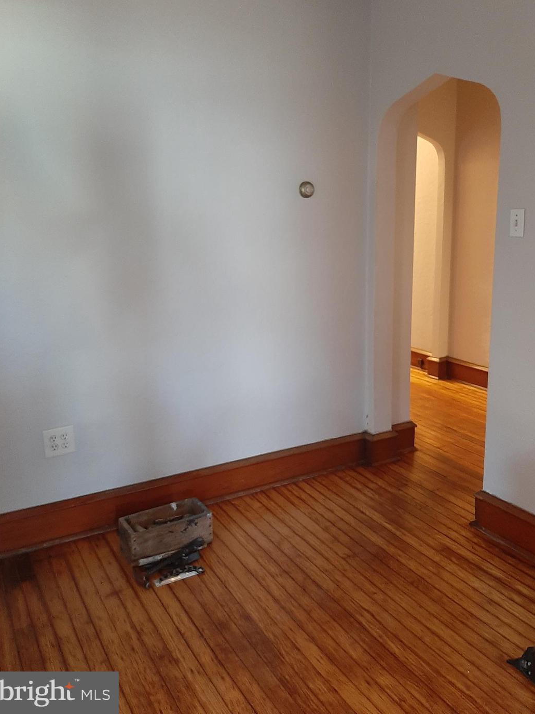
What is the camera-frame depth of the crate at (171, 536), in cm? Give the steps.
Edge pixels: (119, 544), (212, 516)
Real span across the line of sight ≈ 41.4 cm
Apparent span = √((212 - 119)² + (544 - 516)²) = 97 px
Focal length ≈ 600 px
Distance = focal length · real span / apparent span = 600 · 41.4 / 97 = 256.1 cm
